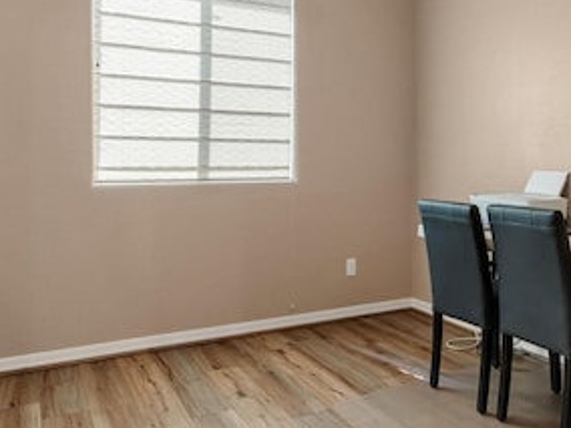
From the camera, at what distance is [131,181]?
3407 mm

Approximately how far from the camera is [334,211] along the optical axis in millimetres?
3935

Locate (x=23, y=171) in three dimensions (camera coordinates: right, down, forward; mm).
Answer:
(-1332, -233, 3150)

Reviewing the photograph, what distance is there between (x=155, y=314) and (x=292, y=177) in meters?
1.16

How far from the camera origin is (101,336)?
3385 millimetres

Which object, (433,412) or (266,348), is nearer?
(433,412)

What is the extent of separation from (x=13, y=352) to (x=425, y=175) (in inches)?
106

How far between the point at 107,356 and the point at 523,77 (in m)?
2.78

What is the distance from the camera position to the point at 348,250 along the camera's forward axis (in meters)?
4.00

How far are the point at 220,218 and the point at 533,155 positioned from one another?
1.87 m

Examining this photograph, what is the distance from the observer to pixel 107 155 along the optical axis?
3.35m

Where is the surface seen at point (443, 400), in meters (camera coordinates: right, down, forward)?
(0.72, 0.84, 2.66)

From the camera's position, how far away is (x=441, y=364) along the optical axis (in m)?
3.09

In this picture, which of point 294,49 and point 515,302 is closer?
point 515,302

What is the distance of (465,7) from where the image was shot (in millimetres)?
3546

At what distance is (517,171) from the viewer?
3.22m

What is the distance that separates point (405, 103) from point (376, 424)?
238 centimetres

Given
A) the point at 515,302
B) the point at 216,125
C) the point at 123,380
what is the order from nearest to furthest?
the point at 515,302
the point at 123,380
the point at 216,125

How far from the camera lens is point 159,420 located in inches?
102

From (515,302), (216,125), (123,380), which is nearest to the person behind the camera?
(515,302)

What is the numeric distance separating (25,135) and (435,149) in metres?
2.50

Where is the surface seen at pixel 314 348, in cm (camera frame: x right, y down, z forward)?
(18, 76, 342)
